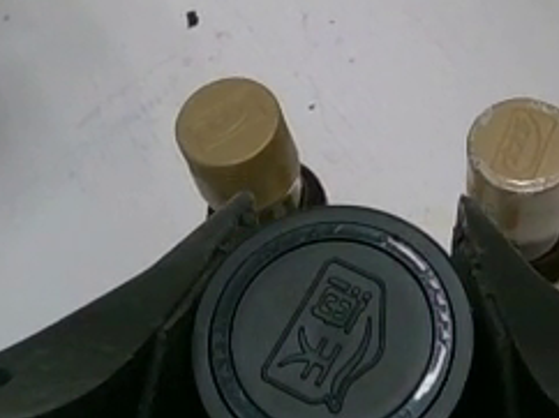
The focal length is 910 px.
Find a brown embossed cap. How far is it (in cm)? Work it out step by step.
Position in the image: (236, 144)
Endpoints: (189, 165), (287, 126)
Span in pixels = √((287 − 189)² + (165 − 126)²) = 105 px
Actual span ≈ 2.7 cm
Depth = focal length × actual span ÷ span in pixels = 910 × 2.7 ÷ 105 = 23.4 cm
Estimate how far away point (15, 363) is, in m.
0.08
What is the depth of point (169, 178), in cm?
40.4
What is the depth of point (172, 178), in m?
0.40
